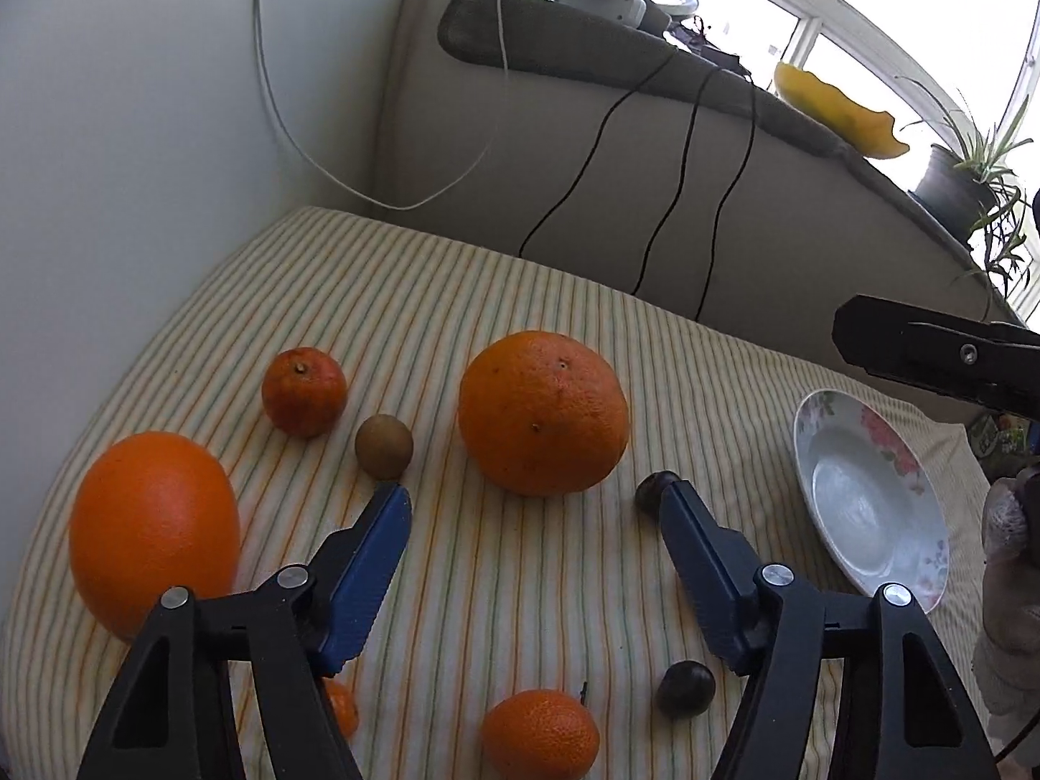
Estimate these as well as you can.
To grasp the large round orange seen at 544,415, the gripper must open about 6.8 cm.
